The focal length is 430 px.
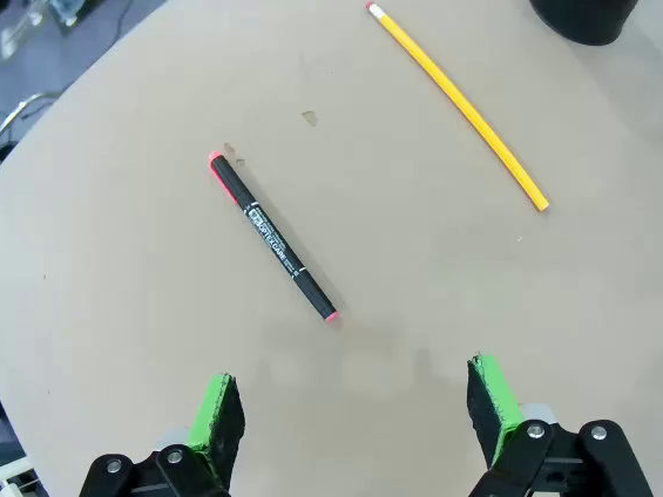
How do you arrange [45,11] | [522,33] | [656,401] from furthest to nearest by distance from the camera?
[45,11] > [522,33] > [656,401]

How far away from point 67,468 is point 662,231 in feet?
1.59

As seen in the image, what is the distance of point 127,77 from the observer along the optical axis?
1.008 ft

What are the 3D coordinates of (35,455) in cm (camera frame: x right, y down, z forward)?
(-26.4, 18.2, 28.0)

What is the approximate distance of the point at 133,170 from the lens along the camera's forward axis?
29.2 centimetres

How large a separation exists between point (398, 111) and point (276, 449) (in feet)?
0.75

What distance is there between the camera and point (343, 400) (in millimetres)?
244

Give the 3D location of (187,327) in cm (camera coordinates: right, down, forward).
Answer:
(-9.6, 5.2, 26.8)

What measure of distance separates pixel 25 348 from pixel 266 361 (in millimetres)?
229

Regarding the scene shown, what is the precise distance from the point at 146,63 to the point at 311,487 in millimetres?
340

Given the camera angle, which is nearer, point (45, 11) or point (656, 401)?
point (656, 401)

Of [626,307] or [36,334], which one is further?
[36,334]

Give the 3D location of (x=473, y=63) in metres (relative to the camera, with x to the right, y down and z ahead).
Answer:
(0.095, -0.125, 0.258)

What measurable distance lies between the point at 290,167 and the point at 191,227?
0.256 feet

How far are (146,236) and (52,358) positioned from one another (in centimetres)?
13.7

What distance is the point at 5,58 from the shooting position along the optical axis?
5.397 feet

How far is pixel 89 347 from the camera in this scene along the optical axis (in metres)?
0.28

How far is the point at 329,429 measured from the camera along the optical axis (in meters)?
0.24

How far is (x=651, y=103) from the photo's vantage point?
23.1cm

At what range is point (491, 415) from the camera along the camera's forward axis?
111mm

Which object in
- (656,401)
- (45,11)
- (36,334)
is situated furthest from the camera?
(45,11)

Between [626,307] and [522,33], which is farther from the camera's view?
[522,33]

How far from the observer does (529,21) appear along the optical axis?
255mm
